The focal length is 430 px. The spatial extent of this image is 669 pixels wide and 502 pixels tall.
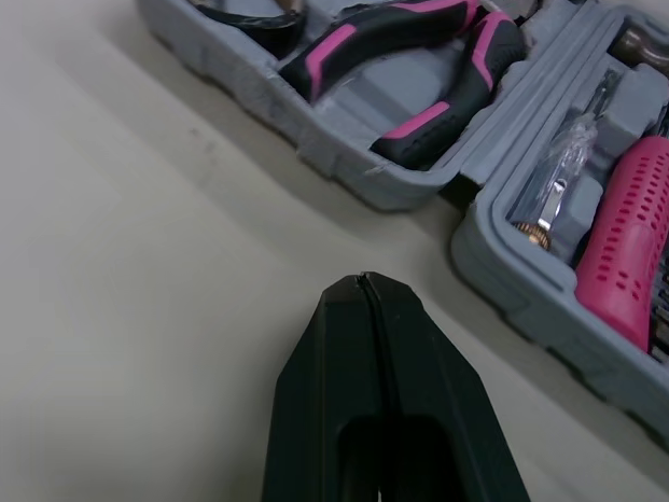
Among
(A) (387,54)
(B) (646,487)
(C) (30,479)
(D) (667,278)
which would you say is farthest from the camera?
(A) (387,54)

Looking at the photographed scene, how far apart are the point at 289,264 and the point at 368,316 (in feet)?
0.128

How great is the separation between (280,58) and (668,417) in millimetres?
146

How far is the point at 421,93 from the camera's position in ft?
0.474

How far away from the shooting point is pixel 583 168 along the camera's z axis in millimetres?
144

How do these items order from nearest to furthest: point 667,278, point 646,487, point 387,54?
point 646,487, point 667,278, point 387,54

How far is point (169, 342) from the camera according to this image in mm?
91

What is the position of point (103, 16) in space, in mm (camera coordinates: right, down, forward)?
(-71, -72, 128)

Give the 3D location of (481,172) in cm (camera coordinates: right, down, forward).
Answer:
(4.1, -2.2, 11.9)

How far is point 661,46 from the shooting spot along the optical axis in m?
0.199

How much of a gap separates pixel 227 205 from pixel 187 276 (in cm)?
2.3

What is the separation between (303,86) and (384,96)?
3.3 cm

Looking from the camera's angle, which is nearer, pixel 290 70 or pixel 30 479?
pixel 30 479

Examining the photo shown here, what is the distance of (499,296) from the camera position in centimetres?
11.4

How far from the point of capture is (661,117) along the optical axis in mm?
171

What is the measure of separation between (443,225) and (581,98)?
0.079 meters

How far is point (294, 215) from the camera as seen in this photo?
116 mm

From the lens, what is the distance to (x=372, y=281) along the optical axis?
0.092 metres

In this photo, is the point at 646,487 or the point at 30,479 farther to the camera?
the point at 646,487

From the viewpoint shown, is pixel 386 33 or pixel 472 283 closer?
pixel 472 283

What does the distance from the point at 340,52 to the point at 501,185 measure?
63mm

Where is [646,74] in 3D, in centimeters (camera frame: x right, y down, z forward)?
(13.5, -7.6, 18.3)

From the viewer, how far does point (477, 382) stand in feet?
0.213
